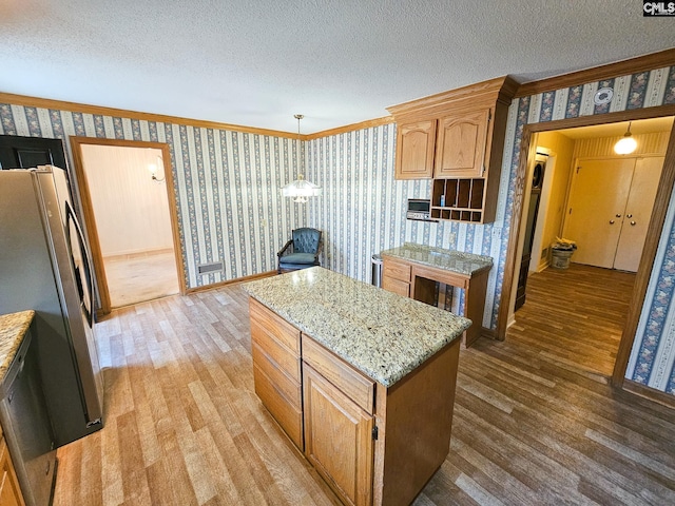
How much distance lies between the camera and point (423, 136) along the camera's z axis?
318 cm

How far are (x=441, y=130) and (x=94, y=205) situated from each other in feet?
23.4

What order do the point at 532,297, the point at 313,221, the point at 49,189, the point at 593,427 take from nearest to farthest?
the point at 49,189
the point at 593,427
the point at 532,297
the point at 313,221

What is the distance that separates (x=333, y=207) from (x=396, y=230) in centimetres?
139

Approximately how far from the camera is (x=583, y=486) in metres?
1.62

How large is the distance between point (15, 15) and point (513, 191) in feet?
12.3

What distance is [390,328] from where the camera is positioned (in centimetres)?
147

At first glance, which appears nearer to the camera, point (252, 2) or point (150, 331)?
point (252, 2)

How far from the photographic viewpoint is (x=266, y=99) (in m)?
3.12

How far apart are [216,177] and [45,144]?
1854mm

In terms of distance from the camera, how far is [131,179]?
267 inches

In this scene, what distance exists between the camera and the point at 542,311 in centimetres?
387

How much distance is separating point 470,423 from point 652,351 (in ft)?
5.23

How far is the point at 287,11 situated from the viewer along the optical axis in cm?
154

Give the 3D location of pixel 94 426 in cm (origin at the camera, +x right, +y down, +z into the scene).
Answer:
(-168, 120, 201)

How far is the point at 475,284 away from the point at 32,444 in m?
3.29

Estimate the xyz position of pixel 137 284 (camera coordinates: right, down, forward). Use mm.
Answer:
(-3416, 532, 4973)

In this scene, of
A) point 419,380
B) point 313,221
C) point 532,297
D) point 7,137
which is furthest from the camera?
point 313,221

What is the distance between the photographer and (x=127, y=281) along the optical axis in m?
5.09

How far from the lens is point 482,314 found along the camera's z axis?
3.20 meters

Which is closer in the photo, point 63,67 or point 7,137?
point 63,67

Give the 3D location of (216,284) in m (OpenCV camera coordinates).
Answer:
(-1.97, 0.51, 4.75)

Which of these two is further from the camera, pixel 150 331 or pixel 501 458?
pixel 150 331
